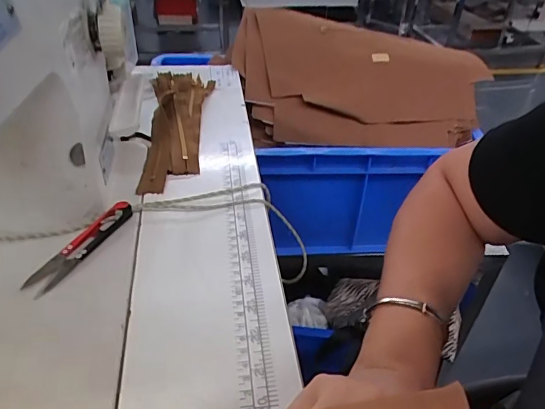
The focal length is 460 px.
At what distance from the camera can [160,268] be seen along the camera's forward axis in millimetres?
358

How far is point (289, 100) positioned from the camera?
2.187 feet

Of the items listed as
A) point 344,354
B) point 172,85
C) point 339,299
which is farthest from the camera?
point 339,299

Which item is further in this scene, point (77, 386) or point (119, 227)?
point (119, 227)

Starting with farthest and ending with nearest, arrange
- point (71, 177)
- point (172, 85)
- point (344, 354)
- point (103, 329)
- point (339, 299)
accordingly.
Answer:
point (339, 299), point (344, 354), point (172, 85), point (71, 177), point (103, 329)

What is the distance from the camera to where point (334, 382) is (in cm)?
26.2

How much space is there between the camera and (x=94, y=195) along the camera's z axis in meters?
0.383

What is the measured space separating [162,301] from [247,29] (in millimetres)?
560

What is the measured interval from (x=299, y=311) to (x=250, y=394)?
0.630m

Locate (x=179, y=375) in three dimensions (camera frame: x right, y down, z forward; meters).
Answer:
(-0.059, 0.109, 0.292)

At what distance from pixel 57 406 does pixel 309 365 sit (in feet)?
1.879

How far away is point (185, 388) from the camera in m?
0.284

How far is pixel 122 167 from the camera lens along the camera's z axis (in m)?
0.445

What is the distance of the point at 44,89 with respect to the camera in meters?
0.307

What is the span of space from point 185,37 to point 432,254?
2.070 meters

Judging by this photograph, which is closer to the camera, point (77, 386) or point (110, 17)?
point (77, 386)

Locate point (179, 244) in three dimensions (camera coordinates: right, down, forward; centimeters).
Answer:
(-7.7, 3.3, 38.0)

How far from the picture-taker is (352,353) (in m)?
0.796

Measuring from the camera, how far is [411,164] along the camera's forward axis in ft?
2.142

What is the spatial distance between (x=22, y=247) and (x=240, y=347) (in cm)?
19.9

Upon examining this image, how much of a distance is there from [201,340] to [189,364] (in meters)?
0.019

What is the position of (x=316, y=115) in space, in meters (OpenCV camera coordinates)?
(0.065, -0.130, 0.672)

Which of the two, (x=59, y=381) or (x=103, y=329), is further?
(x=103, y=329)
